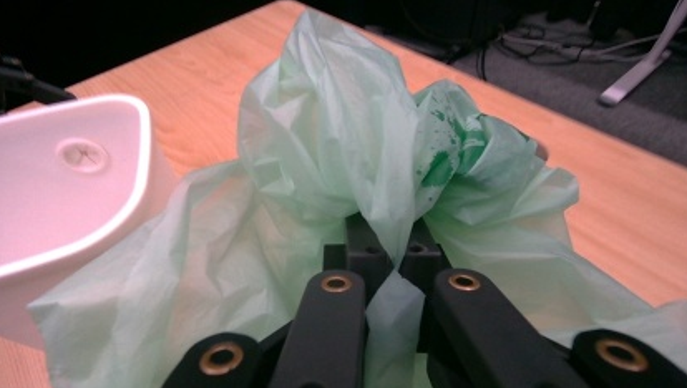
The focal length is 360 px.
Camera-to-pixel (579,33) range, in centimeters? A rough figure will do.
178 cm

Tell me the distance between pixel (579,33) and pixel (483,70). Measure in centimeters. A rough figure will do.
60 cm

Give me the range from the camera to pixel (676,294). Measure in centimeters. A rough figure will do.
28 cm

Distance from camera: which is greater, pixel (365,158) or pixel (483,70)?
pixel (483,70)

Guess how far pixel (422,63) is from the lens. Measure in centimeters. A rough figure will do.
52 cm

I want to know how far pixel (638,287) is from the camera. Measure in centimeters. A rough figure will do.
29 cm

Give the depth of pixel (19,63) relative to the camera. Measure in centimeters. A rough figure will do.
37 cm

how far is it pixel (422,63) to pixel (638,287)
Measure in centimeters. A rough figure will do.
37 cm

